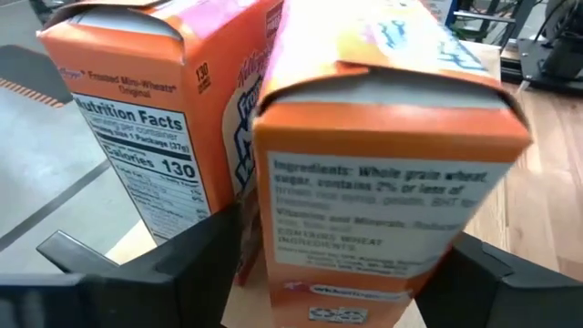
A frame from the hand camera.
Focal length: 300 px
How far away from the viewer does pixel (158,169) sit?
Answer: Roughly 89 mm
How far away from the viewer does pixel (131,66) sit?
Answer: Roughly 65 mm
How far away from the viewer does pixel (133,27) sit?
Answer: Roughly 65 mm
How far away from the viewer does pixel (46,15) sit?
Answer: Roughly 2802 mm
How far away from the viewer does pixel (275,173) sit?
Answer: Roughly 49 mm
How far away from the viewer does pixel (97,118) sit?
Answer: Roughly 82 mm
